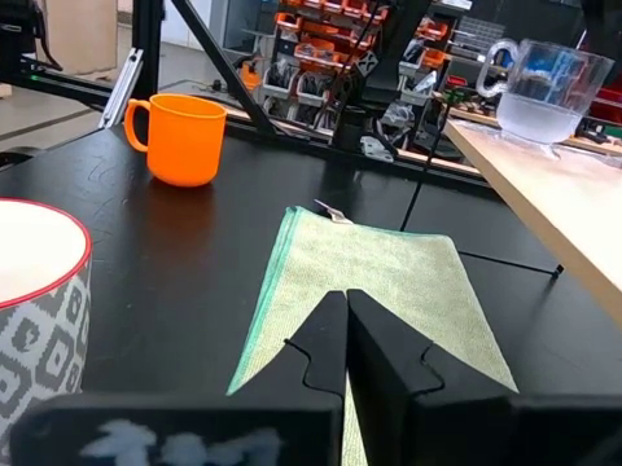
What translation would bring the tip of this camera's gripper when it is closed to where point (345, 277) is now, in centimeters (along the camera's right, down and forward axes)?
(2.3, 2.3, 28.3)

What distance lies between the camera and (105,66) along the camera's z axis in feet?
12.071

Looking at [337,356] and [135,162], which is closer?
[337,356]

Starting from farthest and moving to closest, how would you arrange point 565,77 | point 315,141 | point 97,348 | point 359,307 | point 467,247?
point 315,141
point 467,247
point 565,77
point 97,348
point 359,307

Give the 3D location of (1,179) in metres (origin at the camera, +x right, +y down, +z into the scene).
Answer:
(-0.320, -0.056, 0.425)

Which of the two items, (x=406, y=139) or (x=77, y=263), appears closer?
(x=77, y=263)

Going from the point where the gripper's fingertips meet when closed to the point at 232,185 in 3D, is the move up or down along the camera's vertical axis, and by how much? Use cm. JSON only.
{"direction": "up", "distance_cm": 7.9}

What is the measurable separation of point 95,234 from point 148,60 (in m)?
0.438

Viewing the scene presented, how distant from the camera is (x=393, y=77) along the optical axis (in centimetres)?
65.8

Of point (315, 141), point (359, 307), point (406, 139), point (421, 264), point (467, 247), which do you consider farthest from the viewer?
point (406, 139)

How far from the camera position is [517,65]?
357 millimetres

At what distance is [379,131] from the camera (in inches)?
29.64

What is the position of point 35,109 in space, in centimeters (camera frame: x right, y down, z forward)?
(-206.2, -92.6, 308.2)

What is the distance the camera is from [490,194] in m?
0.733

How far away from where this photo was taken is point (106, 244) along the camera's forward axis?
0.367m

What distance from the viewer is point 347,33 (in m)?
2.272

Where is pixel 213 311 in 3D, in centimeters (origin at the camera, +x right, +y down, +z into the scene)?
(-7.5, 6.0, 32.1)

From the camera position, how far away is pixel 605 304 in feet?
0.551

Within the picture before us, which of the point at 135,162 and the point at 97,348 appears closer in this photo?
the point at 97,348

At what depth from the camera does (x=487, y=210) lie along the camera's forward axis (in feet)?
2.173

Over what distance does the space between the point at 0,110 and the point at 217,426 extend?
12.141 ft

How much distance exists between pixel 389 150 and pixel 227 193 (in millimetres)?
343

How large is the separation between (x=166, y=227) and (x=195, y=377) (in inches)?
7.55

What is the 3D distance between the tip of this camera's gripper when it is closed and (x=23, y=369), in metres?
0.134

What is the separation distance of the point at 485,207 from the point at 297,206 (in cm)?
33.1

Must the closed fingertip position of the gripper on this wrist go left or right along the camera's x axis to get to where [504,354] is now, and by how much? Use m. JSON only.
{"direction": "right", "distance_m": 0.154}

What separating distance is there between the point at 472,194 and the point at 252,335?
0.539 metres
